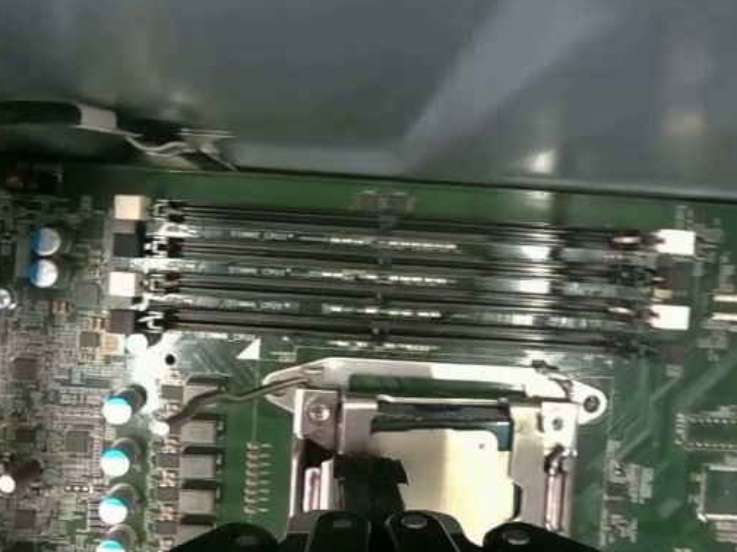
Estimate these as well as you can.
### Length of the straight line joining the spot at (203, 250) and the spot at (717, 435)? Give it in cm. Answer in JSON.
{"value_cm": 16.8}

### What's the range from the camera to the spot at (212, 346)? Give it in cm. Answer in JSON.
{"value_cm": 17.1}

### Estimate, in the real 3D scene, the distance from the spot at (606, 187) to the spot at (212, 346). Give it in cm. Answer in JSON.
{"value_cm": 12.4}

### I need the actual distance from the spot at (104, 418) to the spot at (13, 178), not the on-screen one. Give it in cm. Answer in JSON.
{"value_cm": 7.5}

